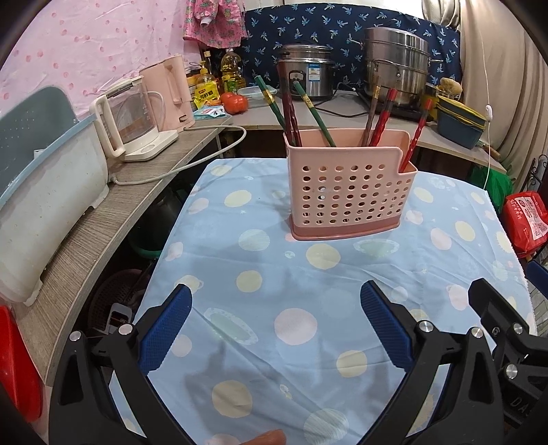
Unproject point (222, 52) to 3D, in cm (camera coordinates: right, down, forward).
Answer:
(-28.4, -93.5, 85.6)

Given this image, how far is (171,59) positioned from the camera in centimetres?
38.5

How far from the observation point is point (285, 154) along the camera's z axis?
30.29 inches

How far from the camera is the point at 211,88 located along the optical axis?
27.58 inches

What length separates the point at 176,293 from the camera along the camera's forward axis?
8.7 cm

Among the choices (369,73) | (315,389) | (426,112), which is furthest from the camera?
(369,73)

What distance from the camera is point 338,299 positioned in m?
0.237

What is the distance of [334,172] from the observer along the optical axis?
0.756 ft

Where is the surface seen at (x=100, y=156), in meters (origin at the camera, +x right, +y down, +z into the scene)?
(-0.352, -0.132, 0.304)

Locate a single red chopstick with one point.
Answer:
(416,135)

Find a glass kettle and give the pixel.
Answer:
(132, 123)

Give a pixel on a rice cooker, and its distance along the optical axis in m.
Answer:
[307, 71], 0.671 m

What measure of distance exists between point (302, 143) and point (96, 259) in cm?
34.8

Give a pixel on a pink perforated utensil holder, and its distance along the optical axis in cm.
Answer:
(349, 191), 25.0 cm

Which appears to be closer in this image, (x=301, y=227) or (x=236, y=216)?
(x=301, y=227)

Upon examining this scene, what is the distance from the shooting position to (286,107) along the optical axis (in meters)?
0.216

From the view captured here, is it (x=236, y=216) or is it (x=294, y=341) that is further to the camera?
(x=236, y=216)

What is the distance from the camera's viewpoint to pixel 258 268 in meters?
0.281

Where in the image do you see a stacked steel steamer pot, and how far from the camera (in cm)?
(395, 65), 48.9 cm

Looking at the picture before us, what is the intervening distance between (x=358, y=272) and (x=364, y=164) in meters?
0.139

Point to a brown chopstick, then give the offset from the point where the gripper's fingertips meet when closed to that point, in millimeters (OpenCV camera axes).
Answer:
(371, 113), offset (134, -185, 109)

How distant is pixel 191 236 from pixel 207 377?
0.736 feet

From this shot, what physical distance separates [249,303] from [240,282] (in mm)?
33
